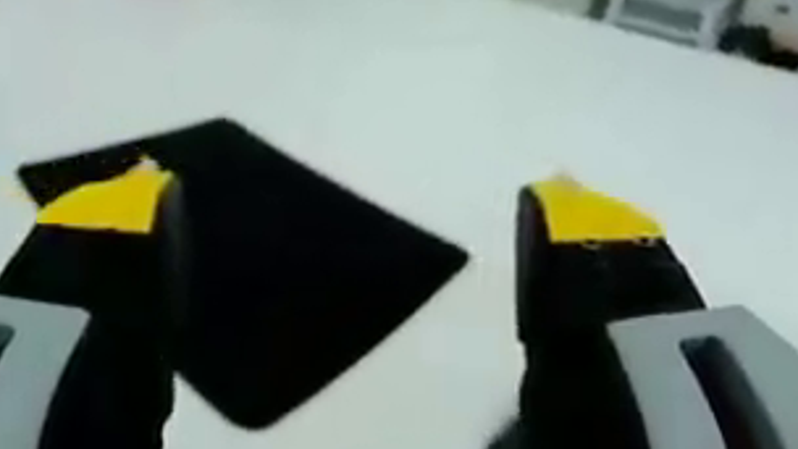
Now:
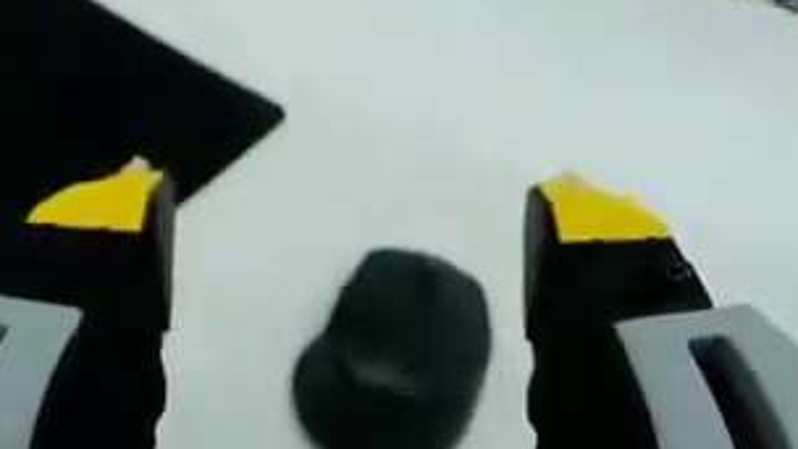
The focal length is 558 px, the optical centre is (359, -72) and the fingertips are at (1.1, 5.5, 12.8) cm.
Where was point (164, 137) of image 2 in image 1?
[362, 280]
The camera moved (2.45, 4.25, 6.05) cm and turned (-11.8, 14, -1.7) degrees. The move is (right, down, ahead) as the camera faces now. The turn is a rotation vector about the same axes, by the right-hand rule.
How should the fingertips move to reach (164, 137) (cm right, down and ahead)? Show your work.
Same point in image 1: (362, 280)
Lens distortion: too large to triangulate
Depth by eye ≈ 25.6 cm
Right of the camera ≈ -9.9 cm
Down from the camera ≈ 10.6 cm
Offset = (right, down, depth) - fingertips = (-9.9, 10.6, 25.6) - (1.1, 5.5, 12.8) = (-11.0, 5.1, 12.8) cm
If I closed now, would that point be between the fingertips? no
